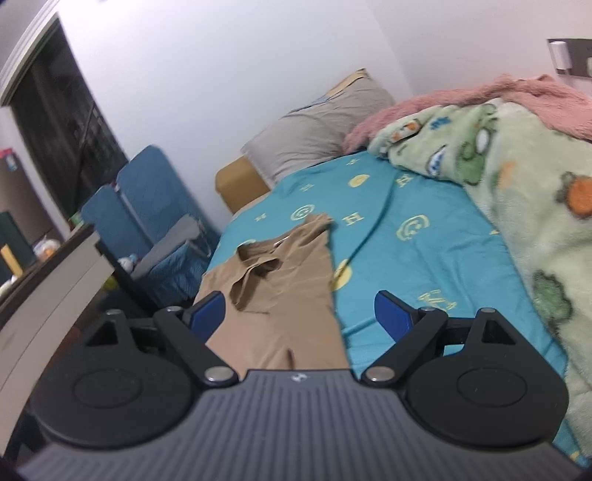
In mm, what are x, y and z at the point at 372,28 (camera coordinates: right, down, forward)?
(356, -995, 1084)

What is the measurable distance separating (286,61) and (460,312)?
4.190 feet

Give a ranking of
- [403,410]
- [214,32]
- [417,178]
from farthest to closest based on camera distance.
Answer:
1. [214,32]
2. [417,178]
3. [403,410]

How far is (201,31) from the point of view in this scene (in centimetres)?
105.7

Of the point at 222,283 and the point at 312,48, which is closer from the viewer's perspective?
the point at 222,283

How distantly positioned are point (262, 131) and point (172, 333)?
3.986ft

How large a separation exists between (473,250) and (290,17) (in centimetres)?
130.0

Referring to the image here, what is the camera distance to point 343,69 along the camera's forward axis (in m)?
1.179

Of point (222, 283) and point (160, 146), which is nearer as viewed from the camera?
point (222, 283)

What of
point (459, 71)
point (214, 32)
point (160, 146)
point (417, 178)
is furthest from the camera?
point (160, 146)

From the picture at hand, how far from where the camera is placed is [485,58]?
0.569 metres

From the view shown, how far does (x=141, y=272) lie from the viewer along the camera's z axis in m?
1.113

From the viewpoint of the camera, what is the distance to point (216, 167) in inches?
53.88

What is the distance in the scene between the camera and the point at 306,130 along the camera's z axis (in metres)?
1.104

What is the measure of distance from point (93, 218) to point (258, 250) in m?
1.354

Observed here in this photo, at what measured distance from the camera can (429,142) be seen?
60.8cm

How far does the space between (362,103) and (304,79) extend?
1.082 ft

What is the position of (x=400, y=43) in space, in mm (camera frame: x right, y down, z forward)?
(465, -856, 1016)

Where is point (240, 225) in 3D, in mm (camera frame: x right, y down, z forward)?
(-228, -5, 1022)

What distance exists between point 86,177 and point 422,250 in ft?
6.503

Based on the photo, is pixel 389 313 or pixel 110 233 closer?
pixel 389 313

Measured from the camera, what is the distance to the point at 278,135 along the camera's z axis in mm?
1139

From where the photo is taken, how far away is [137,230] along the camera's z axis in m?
1.438
